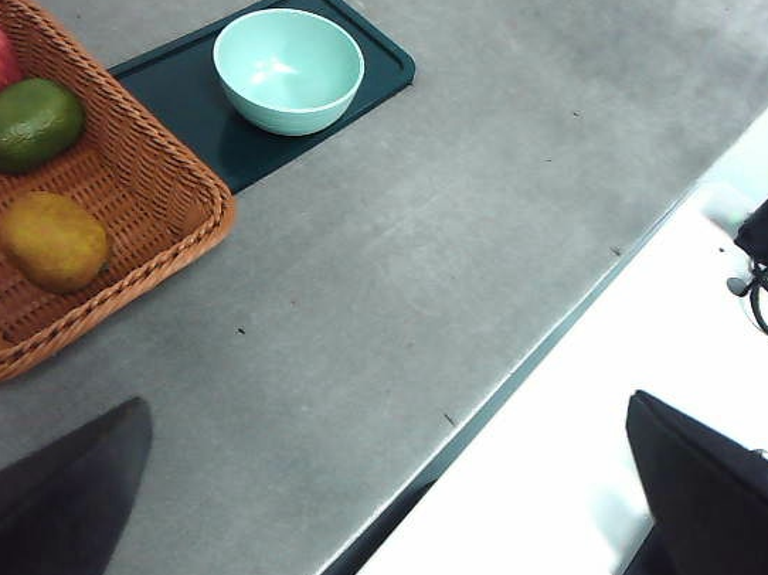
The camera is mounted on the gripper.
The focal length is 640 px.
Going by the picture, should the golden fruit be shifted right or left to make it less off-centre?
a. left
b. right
b
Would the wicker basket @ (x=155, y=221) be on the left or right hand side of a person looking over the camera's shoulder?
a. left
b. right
a
